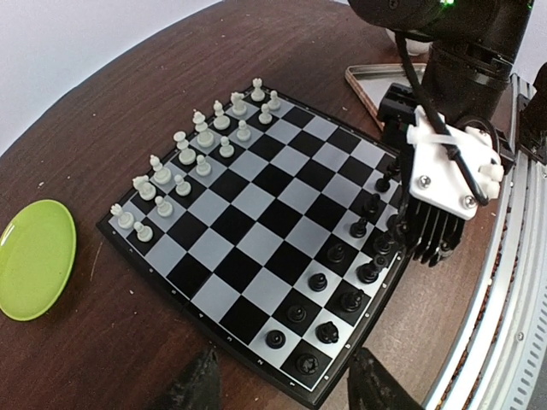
Is the board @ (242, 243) at a distance of less than 42 centimetres from the tips of the gripper fingers? Format: JSON Answer: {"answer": true}
Is the green plate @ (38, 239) at a distance of less than 70 centimetres from the tips of the gripper fingers? Format: JSON Answer: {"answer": true}
